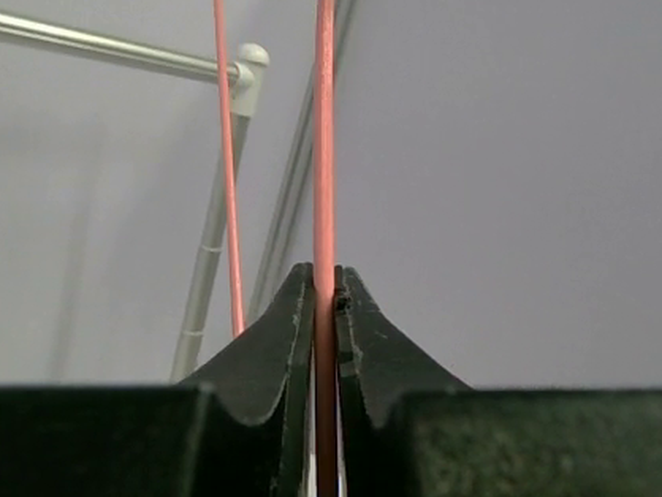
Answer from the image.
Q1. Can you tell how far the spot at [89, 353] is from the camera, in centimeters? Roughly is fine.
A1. It's about 82 cm away.

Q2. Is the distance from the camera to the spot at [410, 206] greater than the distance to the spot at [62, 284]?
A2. Yes.

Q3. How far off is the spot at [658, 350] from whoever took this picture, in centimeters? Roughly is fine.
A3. About 71 cm from the camera.

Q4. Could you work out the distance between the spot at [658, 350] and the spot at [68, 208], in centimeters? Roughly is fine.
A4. Around 70 cm.

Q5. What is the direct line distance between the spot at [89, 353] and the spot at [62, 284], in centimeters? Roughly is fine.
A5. Around 12 cm.

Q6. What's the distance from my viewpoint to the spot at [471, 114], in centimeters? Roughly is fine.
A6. Its depth is about 82 cm.

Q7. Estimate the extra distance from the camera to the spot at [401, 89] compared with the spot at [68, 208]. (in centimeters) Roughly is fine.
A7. About 17 cm.

